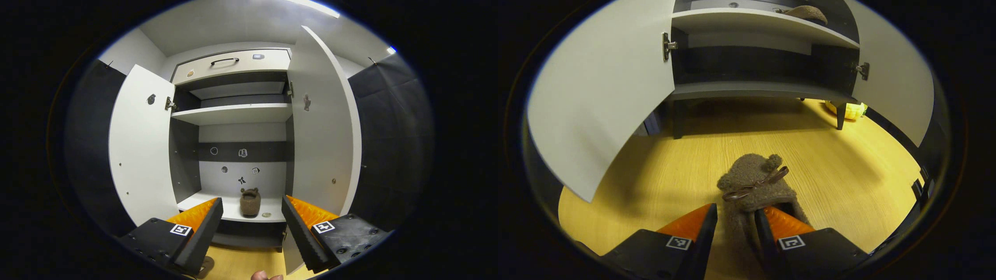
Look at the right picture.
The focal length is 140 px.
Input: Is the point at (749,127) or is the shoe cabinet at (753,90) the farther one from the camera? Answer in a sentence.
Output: In terms of distance to the camera, between the point at (749,127) and the shoe cabinet at (753,90) the larger belongs to the point at (749,127).
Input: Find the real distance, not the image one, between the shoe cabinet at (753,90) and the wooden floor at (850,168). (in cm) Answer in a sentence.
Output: A straight line from the shoe cabinet at (753,90) to the wooden floor at (850,168) would be 29.5 cm long.
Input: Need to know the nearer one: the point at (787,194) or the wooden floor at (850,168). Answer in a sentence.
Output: Between the point at (787,194) and the wooden floor at (850,168), the lens is nearest to the point at (787,194).
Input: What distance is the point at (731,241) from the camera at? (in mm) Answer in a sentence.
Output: Seen from the camera, the point at (731,241) lies at a depth of 143 mm.
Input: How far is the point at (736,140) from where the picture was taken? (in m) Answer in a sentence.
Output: In camera coordinates, the point at (736,140) has a depth of 0.324 m.
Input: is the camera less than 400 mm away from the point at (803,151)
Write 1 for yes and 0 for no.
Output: 1
